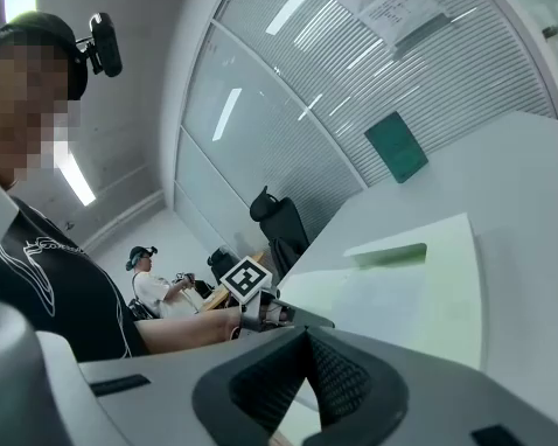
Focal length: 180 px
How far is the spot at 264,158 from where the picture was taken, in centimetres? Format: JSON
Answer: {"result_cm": 139.2}
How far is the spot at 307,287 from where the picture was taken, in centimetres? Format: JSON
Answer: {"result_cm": 47.0}
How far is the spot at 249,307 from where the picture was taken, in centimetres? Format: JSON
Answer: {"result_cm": 24.2}
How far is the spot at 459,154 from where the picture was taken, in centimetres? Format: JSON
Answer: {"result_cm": 40.8}
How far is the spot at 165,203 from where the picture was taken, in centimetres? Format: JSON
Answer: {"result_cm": 365.7}
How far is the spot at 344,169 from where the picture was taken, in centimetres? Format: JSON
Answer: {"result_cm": 101.9}
